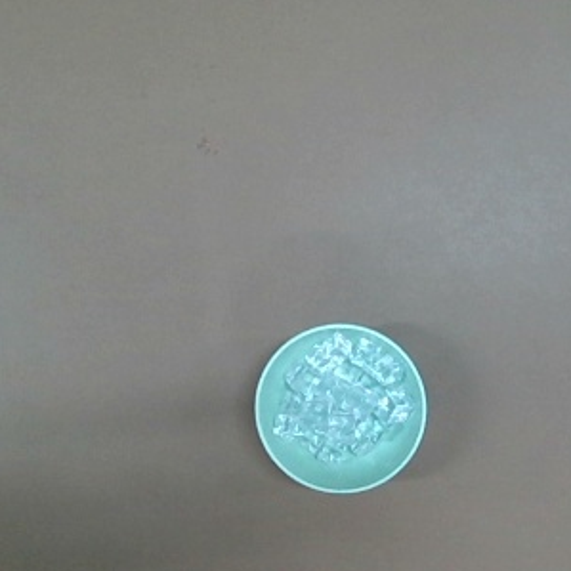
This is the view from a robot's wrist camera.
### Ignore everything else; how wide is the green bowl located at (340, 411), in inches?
Roughly 5.3 in

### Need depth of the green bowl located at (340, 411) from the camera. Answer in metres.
Roughly 0.601 m

